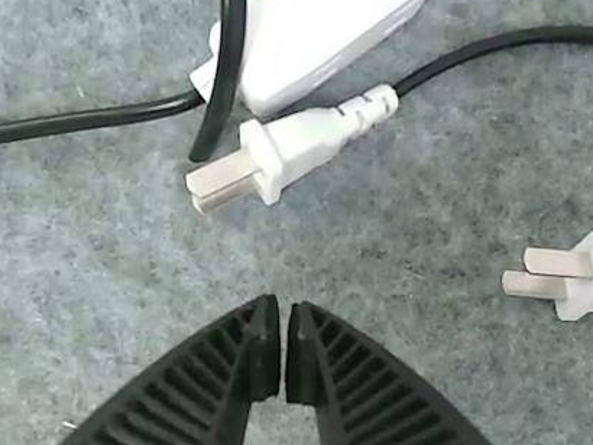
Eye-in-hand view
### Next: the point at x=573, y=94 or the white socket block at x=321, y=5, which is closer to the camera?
The white socket block at x=321, y=5

